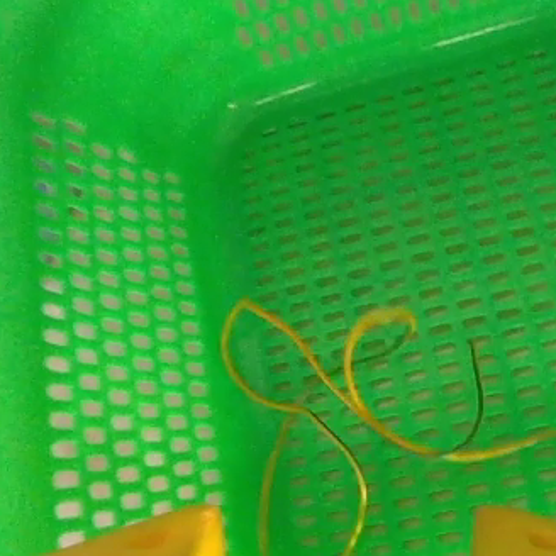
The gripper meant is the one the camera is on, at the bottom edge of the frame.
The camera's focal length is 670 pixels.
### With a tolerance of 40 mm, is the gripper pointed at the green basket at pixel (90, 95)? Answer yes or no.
No

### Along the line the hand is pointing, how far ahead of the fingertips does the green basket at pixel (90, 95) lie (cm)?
Approx. 14.2 cm

